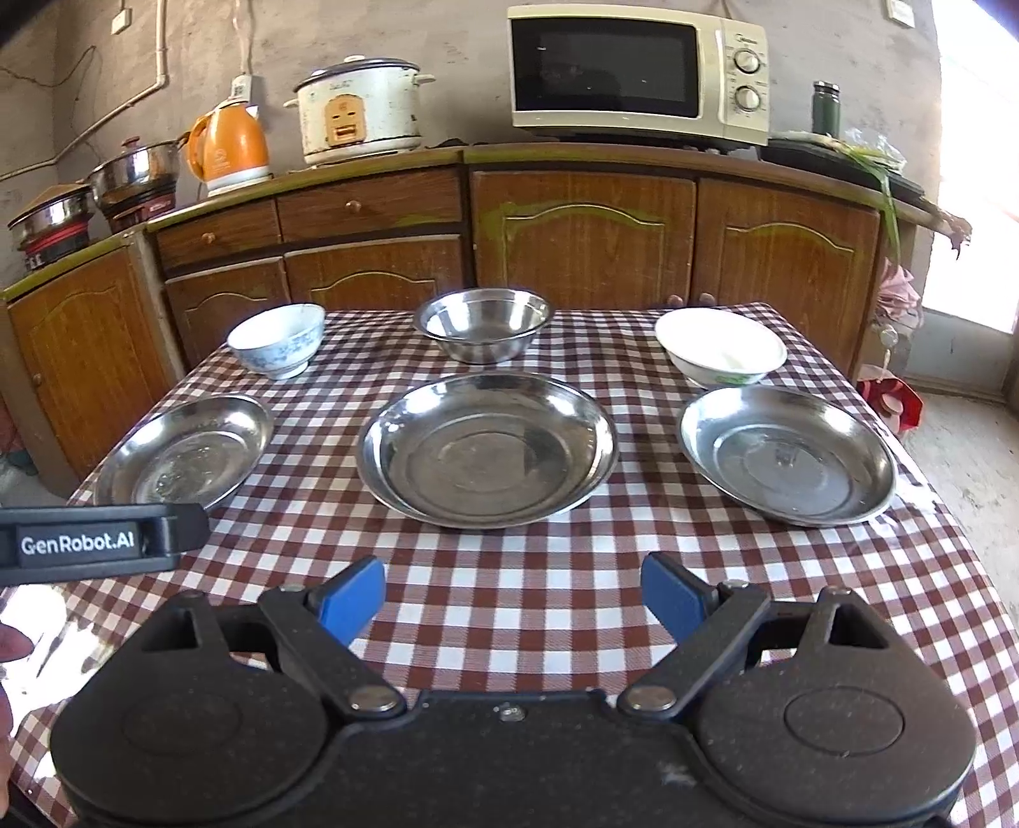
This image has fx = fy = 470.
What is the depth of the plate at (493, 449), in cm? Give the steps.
Actual size: about 20.6 cm
Edges: (358, 468), (616, 433)
Apparent size = sqrt((616 - 358)^2 + (468 - 433)^2) = 260 px
Depth = focal length * actual size / apparent size = 470 * 20.6 / 260 = 37.2 cm
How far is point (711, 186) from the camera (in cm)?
63.7
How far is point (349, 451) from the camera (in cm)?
41.8
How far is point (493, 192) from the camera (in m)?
0.702
